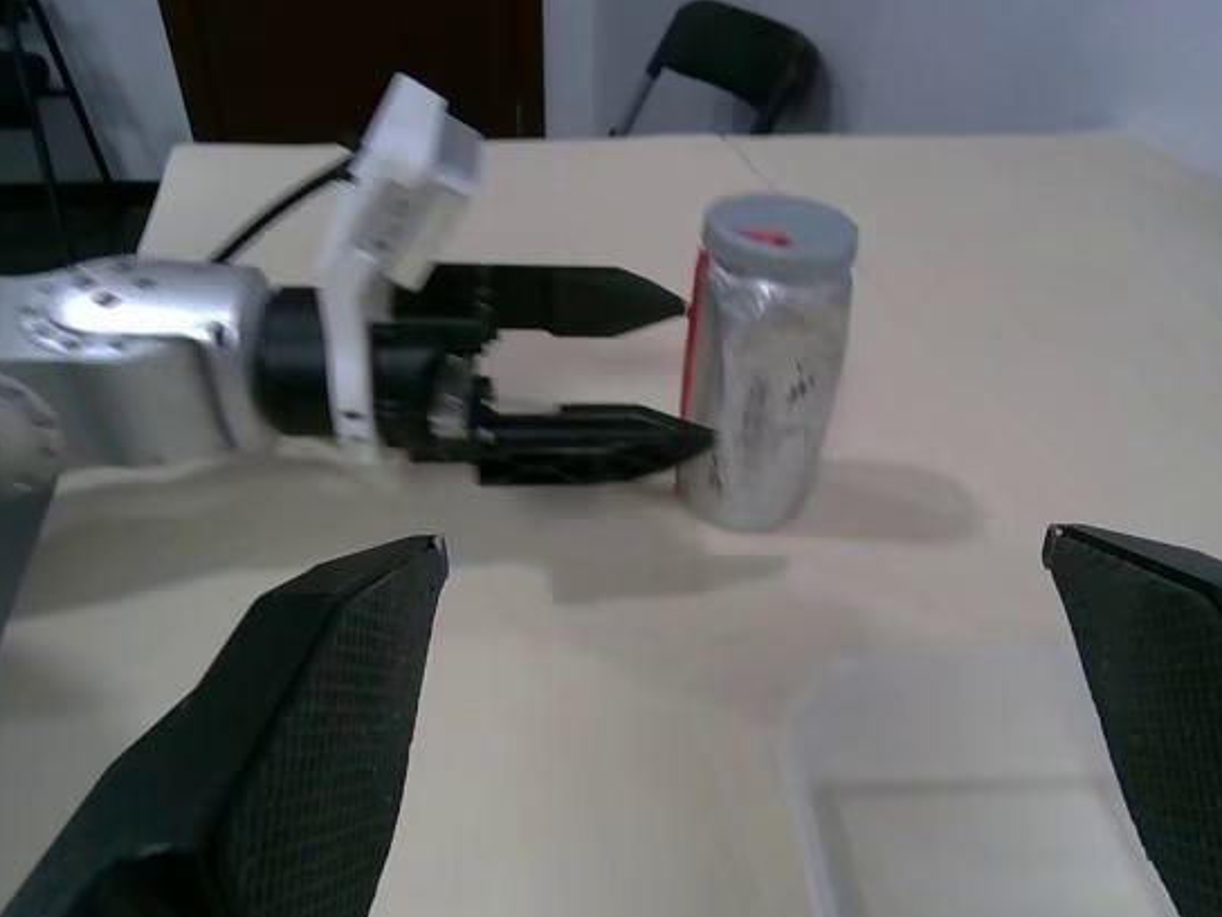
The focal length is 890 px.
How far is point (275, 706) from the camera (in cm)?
6.3
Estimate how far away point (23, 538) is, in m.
0.290
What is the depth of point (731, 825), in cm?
22.7
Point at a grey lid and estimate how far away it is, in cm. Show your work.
Location: (782, 237)
Edge pixels: (704, 237), (856, 237)
Apparent size = 856 - 704 = 152 px
Actual size ≈ 4.8 cm
Distance from the camera = focal length · actual size / apparent size = 890 · 4.8 / 152 = 28.1 cm
